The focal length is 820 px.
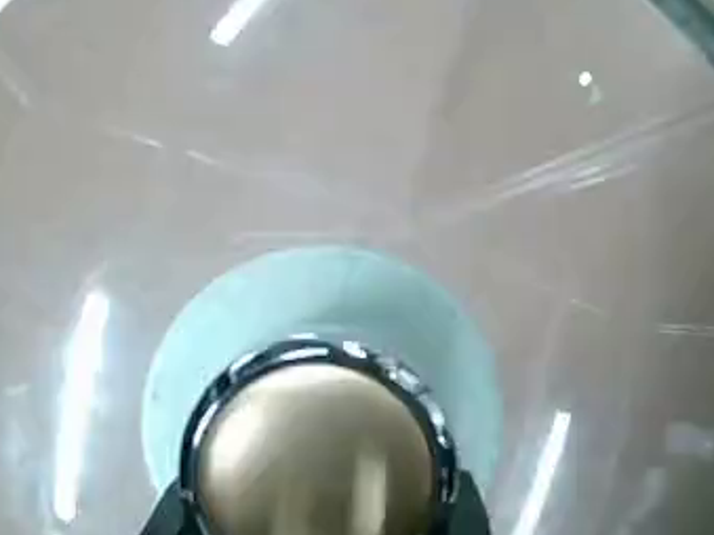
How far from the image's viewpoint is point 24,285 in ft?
0.640

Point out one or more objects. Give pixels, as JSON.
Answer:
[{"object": "glass lid", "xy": [329, 148]}]

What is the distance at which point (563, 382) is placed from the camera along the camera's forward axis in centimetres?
19.8

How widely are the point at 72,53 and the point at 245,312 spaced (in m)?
0.084

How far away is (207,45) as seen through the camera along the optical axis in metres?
0.192

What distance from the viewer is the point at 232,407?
0.126 meters

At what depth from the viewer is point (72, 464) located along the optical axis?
0.637ft

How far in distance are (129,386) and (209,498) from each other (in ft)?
0.236

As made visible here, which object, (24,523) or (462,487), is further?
(24,523)

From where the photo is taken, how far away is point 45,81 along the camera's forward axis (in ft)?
0.609

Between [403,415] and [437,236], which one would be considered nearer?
[403,415]

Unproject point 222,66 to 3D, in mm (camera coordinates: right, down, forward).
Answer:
(-32, -49, 196)

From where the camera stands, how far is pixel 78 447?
194 mm

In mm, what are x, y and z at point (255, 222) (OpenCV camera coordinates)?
(-25, -12, 208)

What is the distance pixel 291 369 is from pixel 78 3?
105mm

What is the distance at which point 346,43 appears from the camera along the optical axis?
197 millimetres
